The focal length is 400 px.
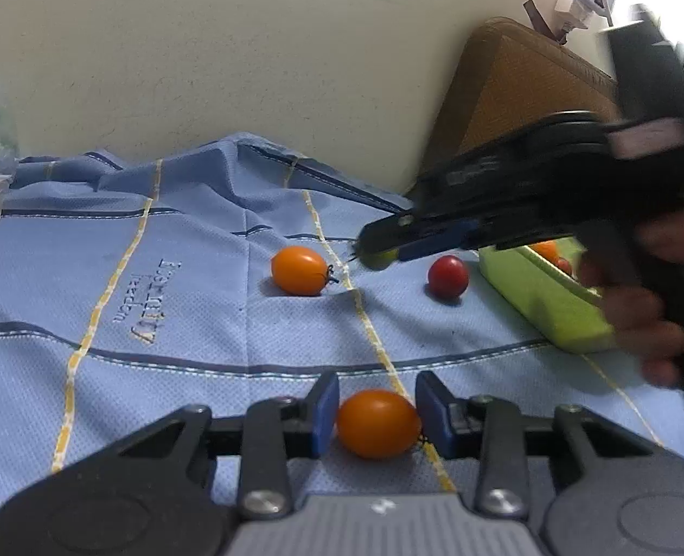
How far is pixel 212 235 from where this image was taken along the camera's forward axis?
28.7 cm

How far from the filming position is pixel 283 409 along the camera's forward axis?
0.333ft

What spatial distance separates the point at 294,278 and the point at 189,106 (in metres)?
0.241

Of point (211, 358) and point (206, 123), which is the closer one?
point (211, 358)

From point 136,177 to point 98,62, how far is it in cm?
12.8

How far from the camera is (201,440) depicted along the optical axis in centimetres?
8.1

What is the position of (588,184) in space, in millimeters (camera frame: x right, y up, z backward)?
(94, 37, -132)

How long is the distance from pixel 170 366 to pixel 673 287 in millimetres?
219

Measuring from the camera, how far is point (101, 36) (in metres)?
0.282

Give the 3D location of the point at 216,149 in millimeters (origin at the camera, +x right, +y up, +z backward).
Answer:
(-118, 118, -350)

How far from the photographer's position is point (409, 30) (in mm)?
377

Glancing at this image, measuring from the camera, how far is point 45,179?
0.305m

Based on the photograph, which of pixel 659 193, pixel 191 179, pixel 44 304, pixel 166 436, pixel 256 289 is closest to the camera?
pixel 166 436

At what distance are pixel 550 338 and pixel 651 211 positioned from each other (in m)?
0.158

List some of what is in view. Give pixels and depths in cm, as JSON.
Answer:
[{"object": "light green basket", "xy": [547, 300], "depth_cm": 25.1}, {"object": "orange tomato", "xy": [378, 431], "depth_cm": 14.1}, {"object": "blue cloth", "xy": [156, 349], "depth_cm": 17.9}, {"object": "brown board", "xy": [519, 94], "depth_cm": 42.9}, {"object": "red tomato", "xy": [448, 276], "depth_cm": 27.7}]

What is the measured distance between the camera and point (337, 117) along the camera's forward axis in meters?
0.413

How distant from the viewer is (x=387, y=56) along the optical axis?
1.274 ft

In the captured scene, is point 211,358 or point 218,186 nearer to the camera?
point 211,358
